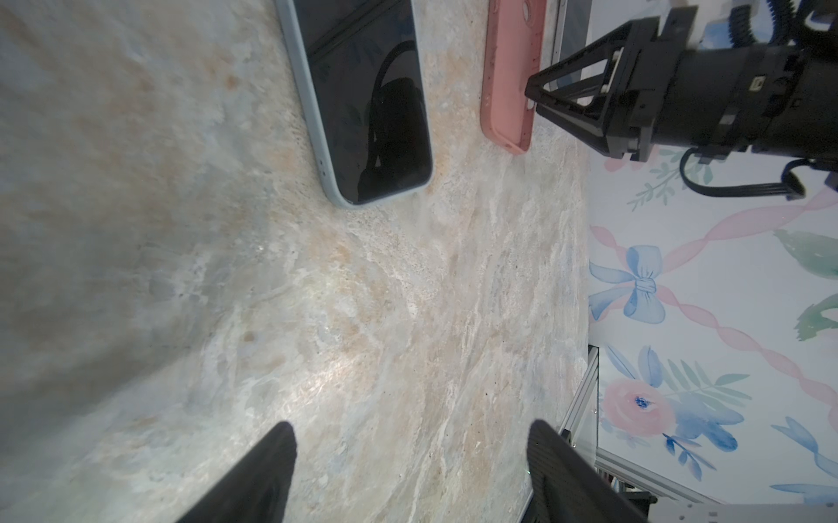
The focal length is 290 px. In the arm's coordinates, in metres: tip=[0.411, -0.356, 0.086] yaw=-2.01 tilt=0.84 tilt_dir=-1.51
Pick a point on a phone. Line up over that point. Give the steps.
Phone: at (350, 40)
Where the gripper would land: (306, 367)
Offset right in the image ≈ 0.021 m
Offset up in the image ≈ 0.144 m
Image right, in the arm's axes = (cos(yaw), sin(yaw)) = (cos(-2.01), sin(-2.01)) = (-0.425, -0.905)
Image up, in the arm's axes = (-sin(yaw), cos(yaw)) = (0.905, -0.425)
Move = offset right × image right + offset up × image up = 0.021 × (-0.425, -0.905) + 0.144 × (0.905, -0.425) = (0.121, -0.080) m
Goal = tip + move = (0.411, -0.356) + (0.121, -0.080) = (0.532, -0.436) m
Distance to move = √(0.121² + (-0.080)²) = 0.145 m
Lined up before moving (within 0.02 m)? 0.145 ≥ 0.02, so no
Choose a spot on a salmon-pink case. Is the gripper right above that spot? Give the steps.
Salmon-pink case: at (516, 17)
Where the gripper would land: (306, 367)
Offset right in the image ≈ 0.190 m
Offset up in the image ≈ 0.232 m
Image right, in the arm's axes = (cos(yaw), sin(yaw)) = (cos(-2.01), sin(-2.01)) = (-0.425, -0.905)
Image up, in the arm's axes = (-sin(yaw), cos(yaw)) = (0.905, -0.425)
Move = offset right × image right + offset up × image up = 0.190 × (-0.425, -0.905) + 0.232 × (0.905, -0.425) = (0.129, -0.271) m
Goal = tip + move = (0.411, -0.356) + (0.129, -0.271) = (0.540, -0.627) m
Distance to move = √(0.129² + (-0.271)²) = 0.300 m
Lined up (within 0.02 m)? 0.300 ≥ 0.02, so no
